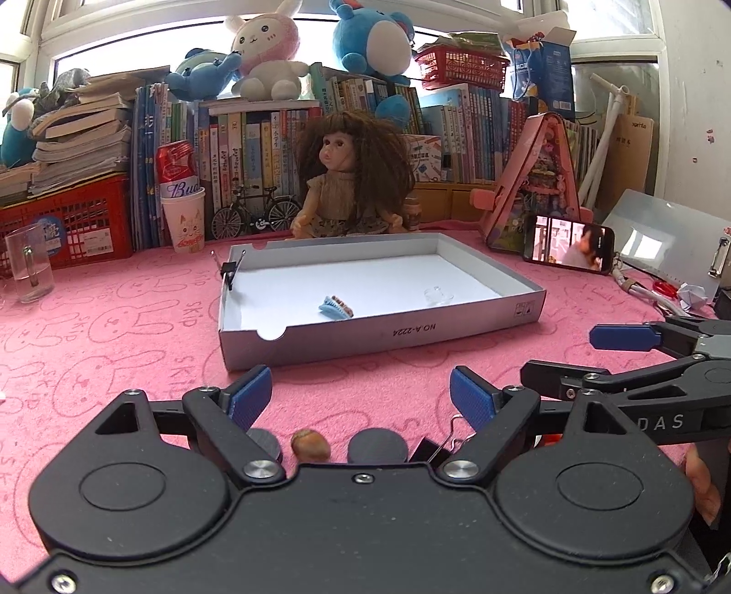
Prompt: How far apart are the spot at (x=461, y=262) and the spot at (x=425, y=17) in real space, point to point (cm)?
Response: approximately 70.3 cm

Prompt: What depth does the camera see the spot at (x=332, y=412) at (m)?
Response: approximately 0.206 m

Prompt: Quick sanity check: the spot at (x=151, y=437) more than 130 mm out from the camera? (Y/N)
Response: N

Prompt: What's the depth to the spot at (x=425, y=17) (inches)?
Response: approximately 26.4 in

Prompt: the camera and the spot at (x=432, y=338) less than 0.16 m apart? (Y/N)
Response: N

